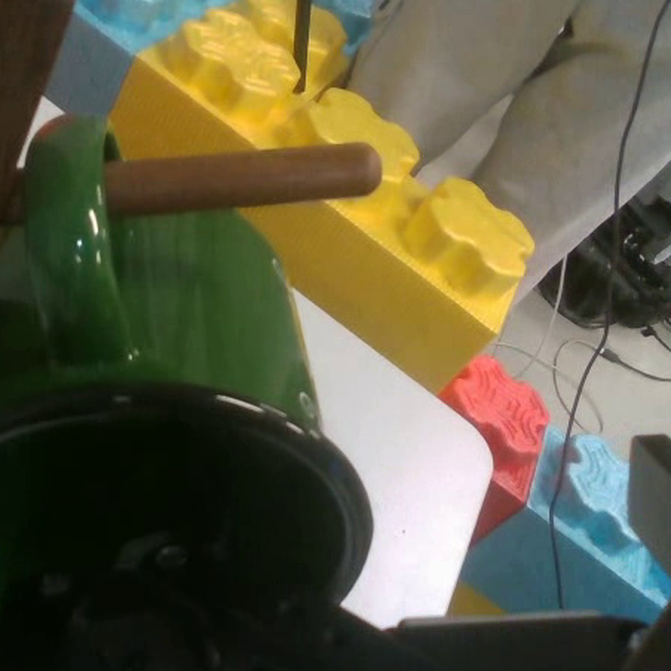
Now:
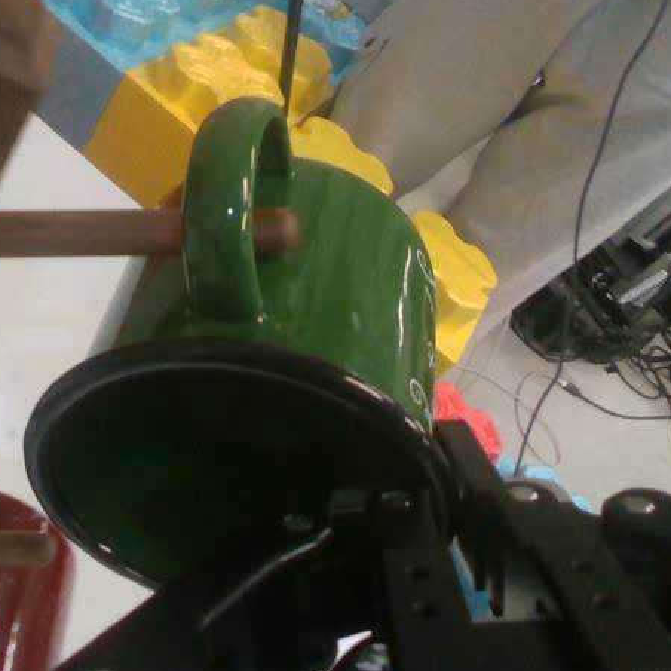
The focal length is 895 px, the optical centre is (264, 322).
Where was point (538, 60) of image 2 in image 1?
[564, 7]
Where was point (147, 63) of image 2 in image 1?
[157, 43]
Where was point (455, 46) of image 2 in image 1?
[475, 2]
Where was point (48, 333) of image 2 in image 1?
hidden
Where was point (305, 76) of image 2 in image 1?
[320, 47]
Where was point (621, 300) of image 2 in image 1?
[654, 261]
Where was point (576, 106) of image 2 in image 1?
[608, 54]
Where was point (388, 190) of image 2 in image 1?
[414, 158]
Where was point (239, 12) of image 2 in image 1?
out of view
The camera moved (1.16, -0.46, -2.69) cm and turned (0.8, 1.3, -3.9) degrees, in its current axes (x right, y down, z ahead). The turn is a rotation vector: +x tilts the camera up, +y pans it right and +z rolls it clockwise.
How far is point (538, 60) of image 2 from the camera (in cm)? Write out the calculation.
Match in image 1: (564, 7)
Lens distortion: small
Without the rotation = (564, 7) rotated by (-0.8, -1.3, 3.9) degrees = (560, 43)
Shift in x = 560 − 538 = 22 px
Pixels from centre = 560 − 264 = 296 px
Depth = (focal length × move right − pixels from centre × move ahead) / shift = (895 × 1.16 − 296 × (-2.69)) / 22 = (1038.2 − (-796.24)) / 22 = 1834.44 / 22 = 83.4 cm
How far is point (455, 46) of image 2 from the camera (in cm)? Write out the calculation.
Match in image 1: (475, 2)
Lens distortion: small
Without the rotation = (475, 2) rotated by (-0.8, -1.3, 3.9) degrees = (473, 32)
Shift in x = 473 − 455 = 18 px
Pixels from centre = 473 − 264 = 209 px
Depth = (focal length × move right − pixels from centre × move ahead) / shift = (895 × 1.16 − 209 × (-2.69)) / 18 = (1038.2 − (-562.21)) / 18 = 1600.41 / 18 = 88.9 cm
